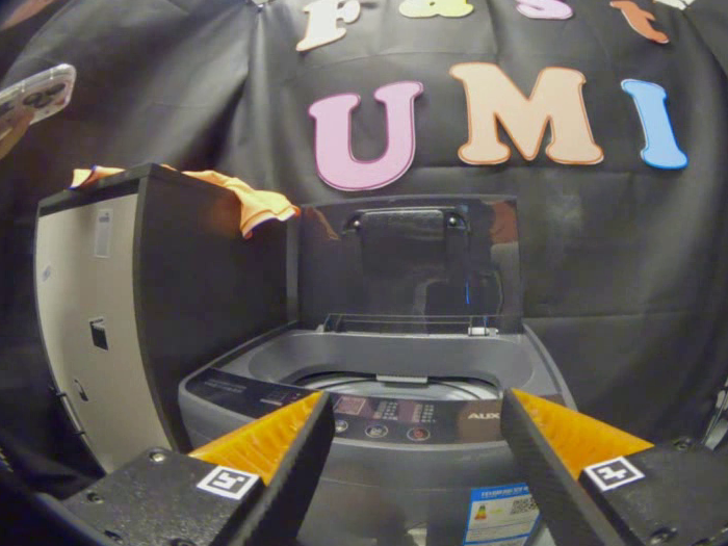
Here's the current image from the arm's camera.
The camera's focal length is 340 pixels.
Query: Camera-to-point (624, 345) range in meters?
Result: 0.570 m.
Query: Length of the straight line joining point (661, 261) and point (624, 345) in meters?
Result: 0.234 m.
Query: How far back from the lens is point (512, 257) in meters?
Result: 0.446 m.
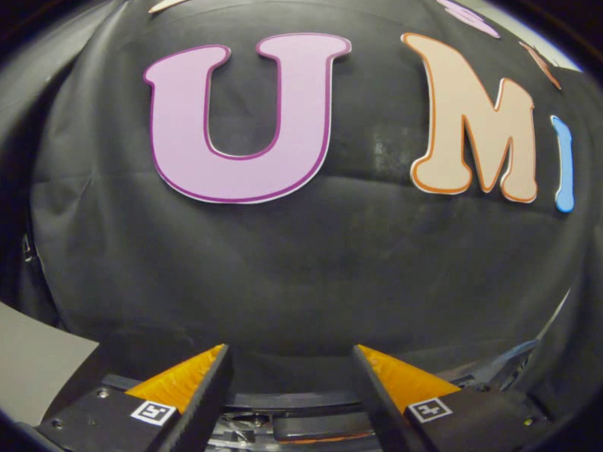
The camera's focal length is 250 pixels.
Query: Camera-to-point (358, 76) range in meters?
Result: 0.260 m.
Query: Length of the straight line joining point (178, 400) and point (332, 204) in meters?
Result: 0.297 m.
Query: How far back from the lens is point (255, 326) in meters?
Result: 0.397 m.
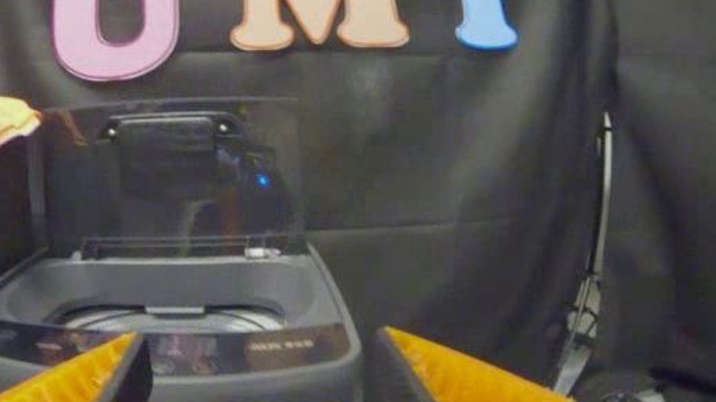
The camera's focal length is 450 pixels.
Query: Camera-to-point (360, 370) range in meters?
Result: 0.352 m.
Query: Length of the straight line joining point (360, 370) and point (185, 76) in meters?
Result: 0.624 m.
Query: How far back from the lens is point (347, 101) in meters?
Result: 0.782 m.
